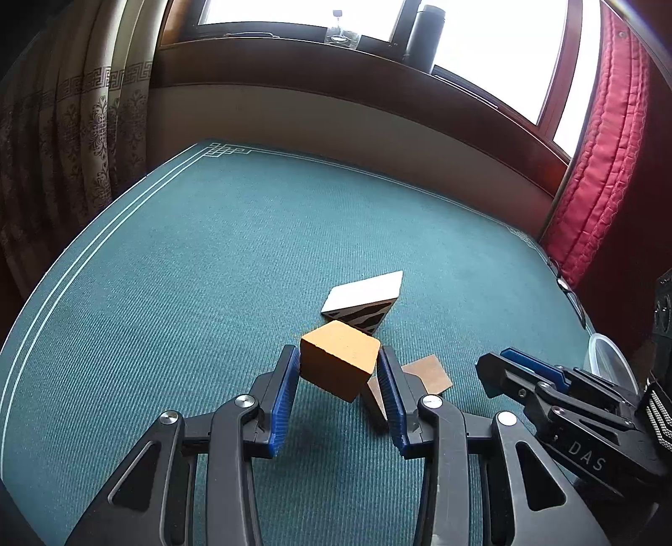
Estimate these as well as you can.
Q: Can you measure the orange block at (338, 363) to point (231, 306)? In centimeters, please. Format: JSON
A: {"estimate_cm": 10.4}
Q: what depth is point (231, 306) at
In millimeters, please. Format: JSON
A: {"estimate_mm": 168}
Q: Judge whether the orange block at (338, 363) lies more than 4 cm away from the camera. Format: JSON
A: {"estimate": true}
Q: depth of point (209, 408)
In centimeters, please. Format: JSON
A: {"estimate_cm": 11.6}
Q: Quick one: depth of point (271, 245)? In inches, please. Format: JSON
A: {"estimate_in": 8.8}
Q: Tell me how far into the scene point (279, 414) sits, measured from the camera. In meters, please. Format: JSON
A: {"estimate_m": 0.076}
